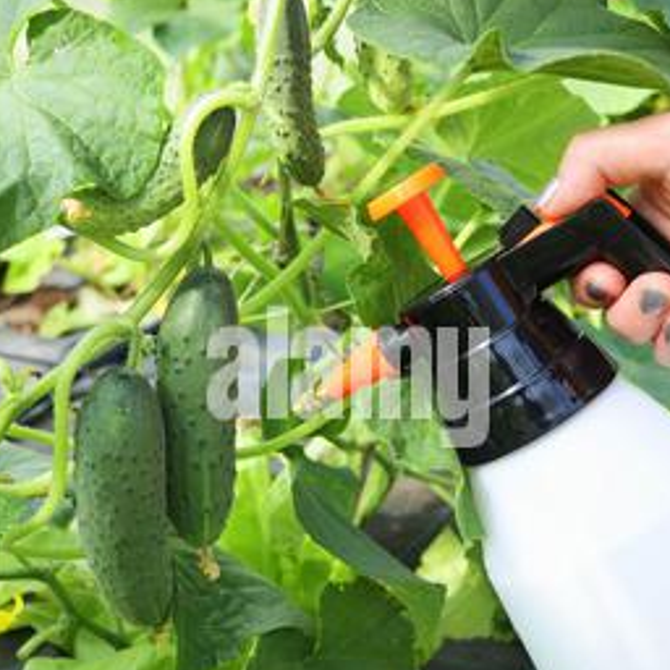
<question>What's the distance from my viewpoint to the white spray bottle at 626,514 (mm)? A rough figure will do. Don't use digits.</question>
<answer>Seven hundred twelve millimetres</answer>
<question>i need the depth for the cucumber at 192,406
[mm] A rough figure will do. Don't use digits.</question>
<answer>Seven hundred fifteen millimetres</answer>
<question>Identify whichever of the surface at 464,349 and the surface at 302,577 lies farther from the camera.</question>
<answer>The surface at 302,577</answer>
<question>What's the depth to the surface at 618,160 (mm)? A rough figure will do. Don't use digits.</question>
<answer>Eight hundred millimetres</answer>
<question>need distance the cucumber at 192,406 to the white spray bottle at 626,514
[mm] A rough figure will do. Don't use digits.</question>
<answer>One hundred seventy-seven millimetres</answer>
